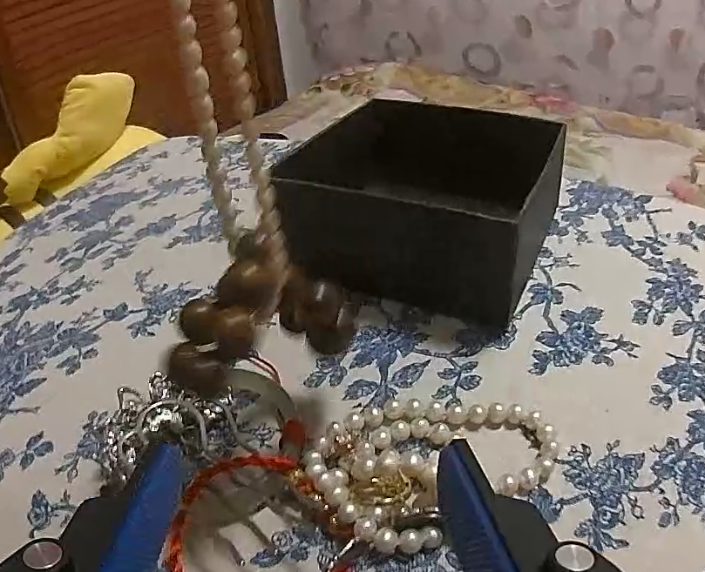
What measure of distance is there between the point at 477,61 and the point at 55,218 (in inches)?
77.09

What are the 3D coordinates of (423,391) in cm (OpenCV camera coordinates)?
(2.9, 4.2, 21.3)

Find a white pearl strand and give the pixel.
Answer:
[434,427]

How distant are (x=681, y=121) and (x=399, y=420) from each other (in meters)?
2.104

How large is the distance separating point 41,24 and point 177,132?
1.433 ft

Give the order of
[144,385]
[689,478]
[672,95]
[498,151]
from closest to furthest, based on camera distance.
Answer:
[689,478] < [144,385] < [498,151] < [672,95]

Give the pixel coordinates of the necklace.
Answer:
(185, 24)

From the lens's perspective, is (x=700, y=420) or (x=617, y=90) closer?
(x=700, y=420)

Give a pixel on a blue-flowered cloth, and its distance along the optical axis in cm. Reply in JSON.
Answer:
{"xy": [704, 427], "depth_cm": 17.9}

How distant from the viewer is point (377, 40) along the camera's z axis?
6.921 feet

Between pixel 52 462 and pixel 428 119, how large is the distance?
282 millimetres

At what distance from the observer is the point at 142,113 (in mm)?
1042

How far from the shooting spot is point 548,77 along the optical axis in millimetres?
1893

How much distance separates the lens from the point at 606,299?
0.812ft

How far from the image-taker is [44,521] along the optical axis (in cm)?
16.9

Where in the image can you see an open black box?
(425, 201)

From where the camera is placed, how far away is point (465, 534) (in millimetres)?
93

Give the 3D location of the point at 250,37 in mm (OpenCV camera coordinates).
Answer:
(-259, -665, 1305)

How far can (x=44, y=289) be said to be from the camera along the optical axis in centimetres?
30.2

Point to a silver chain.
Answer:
(155, 427)

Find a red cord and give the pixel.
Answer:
[225, 541]

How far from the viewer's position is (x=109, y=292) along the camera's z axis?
0.290 m

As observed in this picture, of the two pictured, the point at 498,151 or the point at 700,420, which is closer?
the point at 700,420
